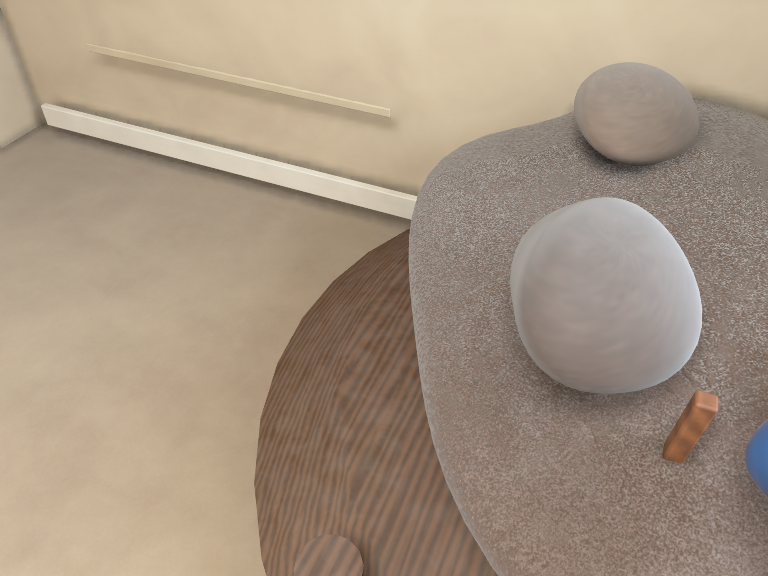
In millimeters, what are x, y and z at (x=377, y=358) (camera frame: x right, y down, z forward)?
(-16, 172, 1537)

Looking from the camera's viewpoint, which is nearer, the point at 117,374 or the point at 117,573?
the point at 117,573

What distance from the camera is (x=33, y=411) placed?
5.481 ft

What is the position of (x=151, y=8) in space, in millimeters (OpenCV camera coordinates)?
(-804, -966, 2173)

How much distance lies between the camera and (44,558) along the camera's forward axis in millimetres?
1391

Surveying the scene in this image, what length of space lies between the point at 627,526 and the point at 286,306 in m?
1.312

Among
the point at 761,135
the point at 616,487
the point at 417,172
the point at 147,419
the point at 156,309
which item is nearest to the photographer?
the point at 616,487

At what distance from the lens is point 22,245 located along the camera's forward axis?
216.0 centimetres

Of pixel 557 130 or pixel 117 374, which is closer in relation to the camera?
pixel 557 130

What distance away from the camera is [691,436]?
0.877m

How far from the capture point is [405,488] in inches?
50.57

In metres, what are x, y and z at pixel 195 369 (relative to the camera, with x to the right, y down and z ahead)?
(-0.537, 0.232, 1.791)

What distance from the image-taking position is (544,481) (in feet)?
3.063

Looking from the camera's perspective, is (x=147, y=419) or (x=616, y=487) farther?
(x=147, y=419)

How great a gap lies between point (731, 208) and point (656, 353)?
56.5 cm

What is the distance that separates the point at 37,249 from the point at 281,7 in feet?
3.792

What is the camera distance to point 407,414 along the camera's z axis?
1.414 metres

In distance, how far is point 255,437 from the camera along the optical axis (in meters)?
1.634

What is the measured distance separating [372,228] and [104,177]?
109.6cm

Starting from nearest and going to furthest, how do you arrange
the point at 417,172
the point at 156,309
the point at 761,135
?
the point at 761,135
the point at 156,309
the point at 417,172

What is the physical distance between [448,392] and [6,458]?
1186 mm

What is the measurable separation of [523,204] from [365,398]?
570 mm

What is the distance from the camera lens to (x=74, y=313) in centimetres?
193.5
